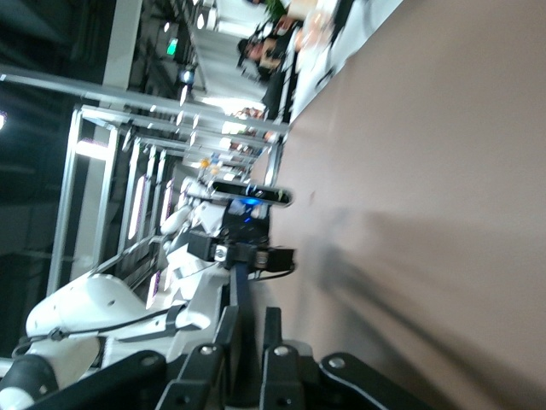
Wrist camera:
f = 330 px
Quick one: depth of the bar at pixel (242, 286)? Close to 20.0 centimeters.
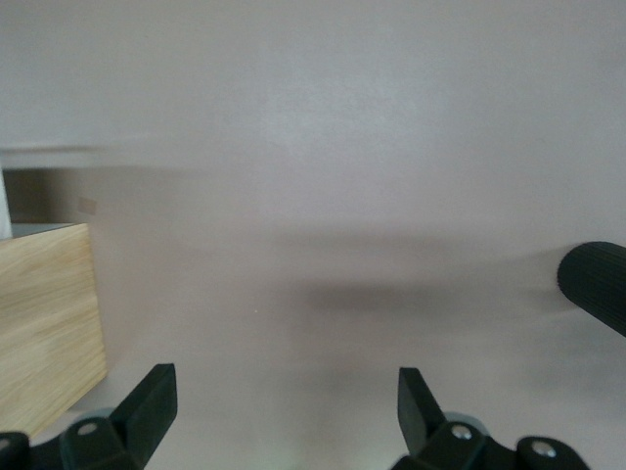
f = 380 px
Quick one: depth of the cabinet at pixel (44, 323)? Close to 49.6 centimeters.
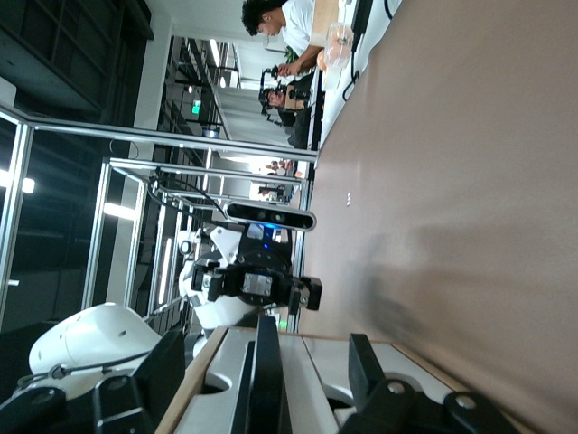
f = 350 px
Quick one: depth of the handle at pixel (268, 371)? Close to 14.7 centimeters.
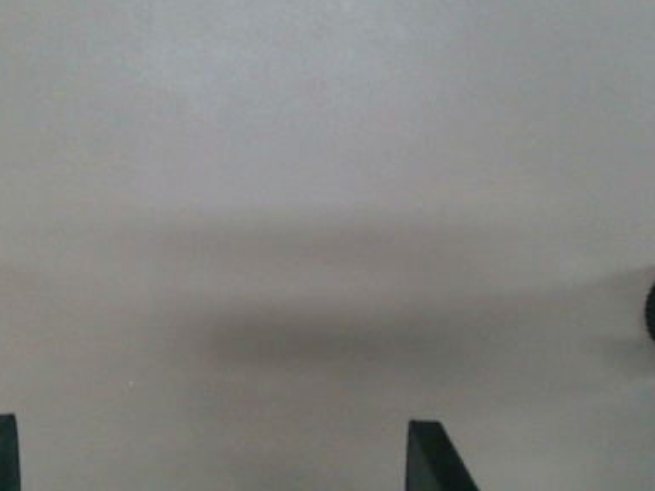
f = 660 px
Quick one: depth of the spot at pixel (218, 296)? Close to 55.9 centimeters.
